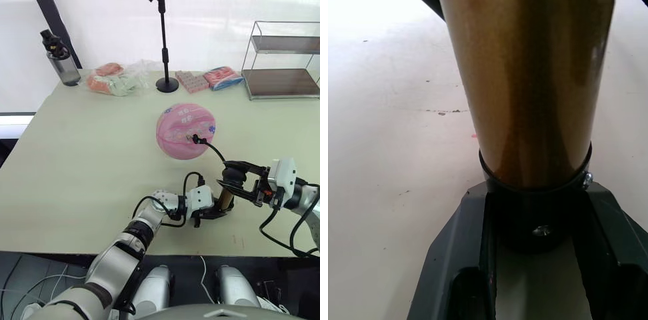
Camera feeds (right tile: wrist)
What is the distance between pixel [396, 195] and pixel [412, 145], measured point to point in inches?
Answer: 1.1
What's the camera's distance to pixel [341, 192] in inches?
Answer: 4.3
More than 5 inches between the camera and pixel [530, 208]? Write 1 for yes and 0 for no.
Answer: 0
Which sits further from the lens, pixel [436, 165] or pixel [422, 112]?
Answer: pixel [422, 112]
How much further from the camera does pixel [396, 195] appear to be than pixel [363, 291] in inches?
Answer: 1.0
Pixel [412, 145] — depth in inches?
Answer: 4.9
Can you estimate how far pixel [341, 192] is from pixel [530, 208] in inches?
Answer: 3.2
